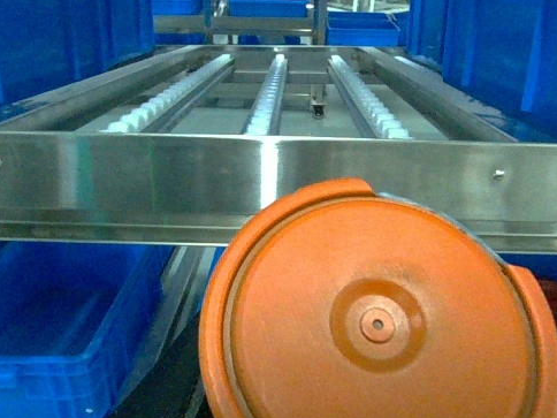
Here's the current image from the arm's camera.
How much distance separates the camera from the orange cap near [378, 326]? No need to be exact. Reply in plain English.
The estimated depth of the orange cap near [378, 326] from the camera is 0.06 m.
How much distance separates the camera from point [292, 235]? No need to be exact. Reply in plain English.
The estimated depth of point [292, 235] from the camera is 0.07 m.
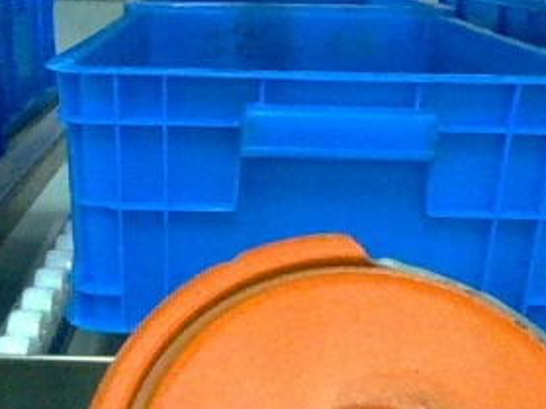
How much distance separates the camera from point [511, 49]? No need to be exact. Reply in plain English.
The estimated depth of point [511, 49] from the camera is 0.61 m.
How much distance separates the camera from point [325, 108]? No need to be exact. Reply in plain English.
The estimated depth of point [325, 108] from the camera is 0.43 m.
